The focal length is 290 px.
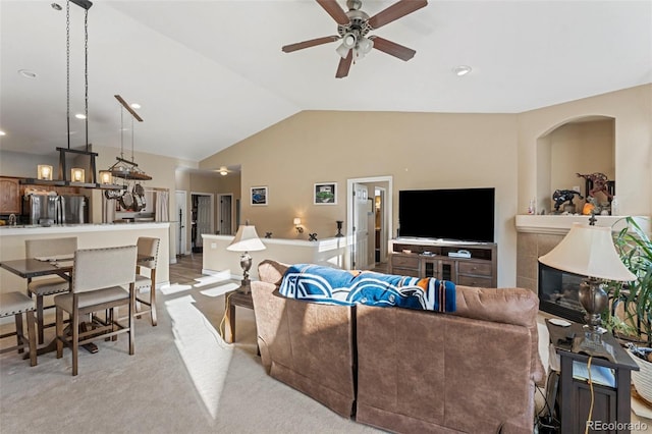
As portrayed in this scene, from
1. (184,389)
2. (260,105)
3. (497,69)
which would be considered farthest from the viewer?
(260,105)

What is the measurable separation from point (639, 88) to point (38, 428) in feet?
20.5

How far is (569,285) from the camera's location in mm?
3760

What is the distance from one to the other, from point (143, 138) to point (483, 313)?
7151mm

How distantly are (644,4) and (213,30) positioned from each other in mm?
3970

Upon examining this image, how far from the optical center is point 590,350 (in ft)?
4.83

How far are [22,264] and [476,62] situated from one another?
511 cm

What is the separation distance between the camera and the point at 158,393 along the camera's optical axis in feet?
6.97

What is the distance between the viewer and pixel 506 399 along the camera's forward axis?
1452mm

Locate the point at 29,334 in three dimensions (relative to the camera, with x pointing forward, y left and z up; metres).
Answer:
(2.45, 2.54, -1.00)

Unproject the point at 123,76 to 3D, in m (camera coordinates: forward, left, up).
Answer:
(4.26, 3.00, 2.08)

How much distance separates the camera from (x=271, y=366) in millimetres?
2348

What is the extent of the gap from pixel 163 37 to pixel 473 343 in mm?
4641

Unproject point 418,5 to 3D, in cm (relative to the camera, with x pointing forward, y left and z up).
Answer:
(198, -63, 146)

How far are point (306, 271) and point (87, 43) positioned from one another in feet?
13.1

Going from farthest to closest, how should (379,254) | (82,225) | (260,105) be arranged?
(379,254), (260,105), (82,225)

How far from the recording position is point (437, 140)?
5.02 meters

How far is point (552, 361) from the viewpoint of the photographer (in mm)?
1780

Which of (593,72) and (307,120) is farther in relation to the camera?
(307,120)

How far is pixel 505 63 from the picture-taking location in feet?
10.2

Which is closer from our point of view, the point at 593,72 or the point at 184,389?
the point at 184,389

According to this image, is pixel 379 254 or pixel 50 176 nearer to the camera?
pixel 50 176

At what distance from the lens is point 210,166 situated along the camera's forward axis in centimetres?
817
